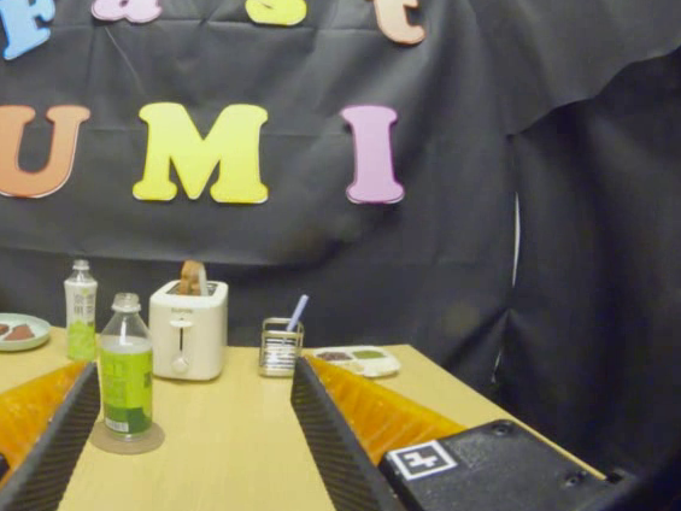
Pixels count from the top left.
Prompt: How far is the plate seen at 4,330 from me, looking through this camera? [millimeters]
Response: 562 mm.

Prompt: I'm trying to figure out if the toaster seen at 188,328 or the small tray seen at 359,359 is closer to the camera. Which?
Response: Looks like the toaster.

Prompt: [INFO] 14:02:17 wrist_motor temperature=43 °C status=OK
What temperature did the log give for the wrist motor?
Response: 43 °C

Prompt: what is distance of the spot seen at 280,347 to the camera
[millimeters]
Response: 721 mm, roughly.

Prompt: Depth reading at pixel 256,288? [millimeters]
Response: That's 889 mm.

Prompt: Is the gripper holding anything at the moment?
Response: No, its jaws are open and it doesn't appear to be holding anything.

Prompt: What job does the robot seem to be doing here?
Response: Handling a drink on a coaster

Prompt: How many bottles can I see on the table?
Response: There are two bottles on the table.

